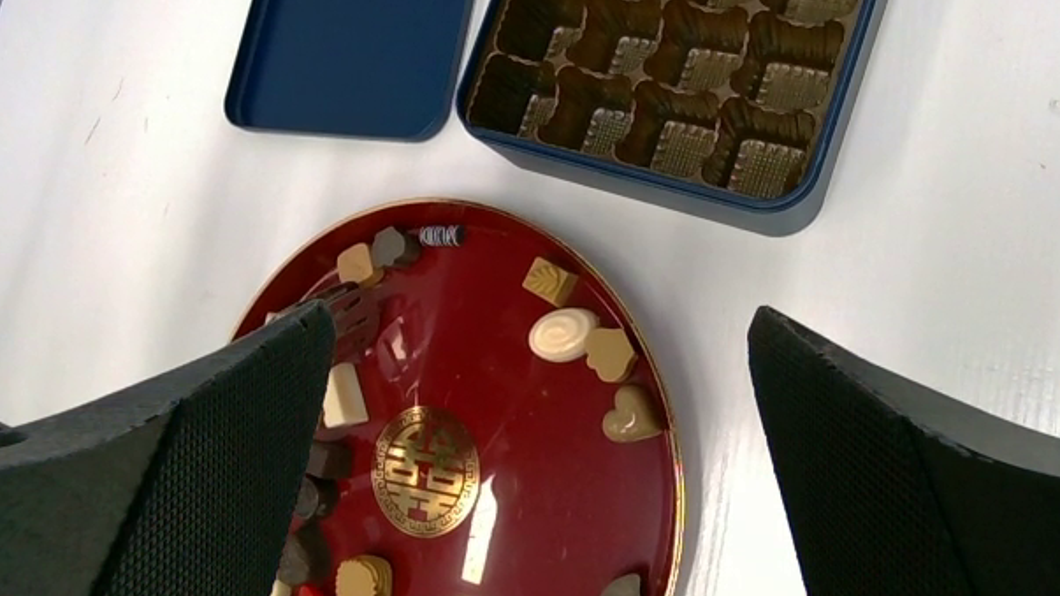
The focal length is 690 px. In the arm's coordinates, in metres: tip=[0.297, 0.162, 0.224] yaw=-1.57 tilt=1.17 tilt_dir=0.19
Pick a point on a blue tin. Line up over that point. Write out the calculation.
Blue tin: at (675, 44)
Where the gripper would land: (718, 376)
Error right in the picture ≈ -0.006 m
Error up in the picture ≈ 0.164 m
Picture right, in the arm's axes = (cos(yaw), sin(yaw)) = (cos(-1.57), sin(-1.57)) = (0.001, -1.000)
Picture up, in the arm's axes = (-sin(yaw), cos(yaw)) = (1.000, 0.001)
Move = error right × picture right + error up × picture up = -0.006 × (0.001, -1.000) + 0.164 × (1.000, 0.001) = (0.164, 0.006) m
Goal = tip + move = (0.297, 0.162) + (0.164, 0.006) = (0.461, 0.168) m
Length of the move = √(0.164² + 0.006²) = 0.164 m
Lined up before the move (within 0.02 m)? 0.164 ≥ 0.02, so no
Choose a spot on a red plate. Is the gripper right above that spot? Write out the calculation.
Red plate: at (573, 510)
Where the gripper would land: (718, 376)
Error right in the picture ≈ -0.075 m
Error up in the picture ≈ -0.065 m
Picture right, in the arm's axes = (cos(yaw), sin(yaw)) = (cos(-1.57), sin(-1.57)) = (0.001, -1.000)
Picture up, in the arm's axes = (-sin(yaw), cos(yaw)) = (1.000, 0.001)
Move = error right × picture right + error up × picture up = -0.075 × (0.001, -1.000) + (-0.065) × (1.000, 0.001) = (-0.065, 0.075) m
Goal = tip + move = (0.297, 0.162) + (-0.065, 0.075) = (0.232, 0.237) m
Length of the move = √((-0.065)² + 0.075²) = 0.099 m
Lined up (within 0.02 m)? 0.099 ≥ 0.02, so no
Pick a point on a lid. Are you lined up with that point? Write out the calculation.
Lid: at (355, 32)
Where the gripper would land: (718, 376)
Error right in the picture ≈ -0.234 m
Error up in the picture ≈ 0.238 m
Picture right, in the arm's axes = (cos(yaw), sin(yaw)) = (cos(-1.57), sin(-1.57)) = (0.001, -1.000)
Picture up, in the arm's axes = (-sin(yaw), cos(yaw)) = (1.000, 0.001)
Move = error right × picture right + error up × picture up = -0.234 × (0.001, -1.000) + 0.238 × (1.000, 0.001) = (0.238, 0.234) m
Goal = tip + move = (0.297, 0.162) + (0.238, 0.234) = (0.535, 0.396) m
Length of the move = √(0.238² + 0.234²) = 0.334 m
Lined up (within 0.02 m)? 0.334 ≥ 0.02, so no
